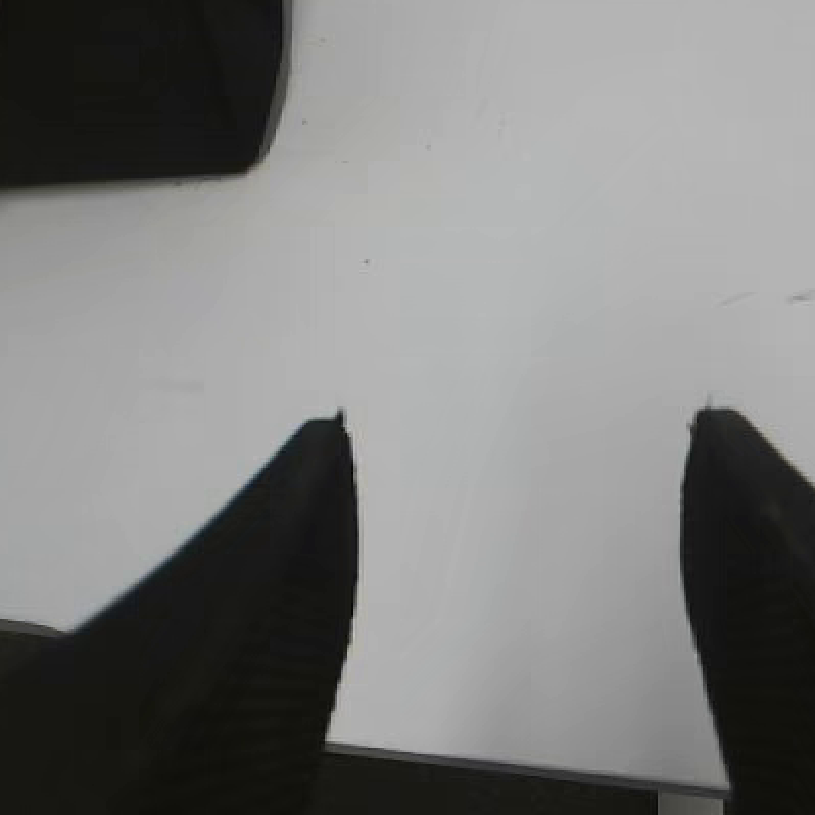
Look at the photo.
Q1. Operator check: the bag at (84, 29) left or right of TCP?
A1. Easy: left.

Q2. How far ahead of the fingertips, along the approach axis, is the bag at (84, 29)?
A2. That'd be 27.5 centimeters.

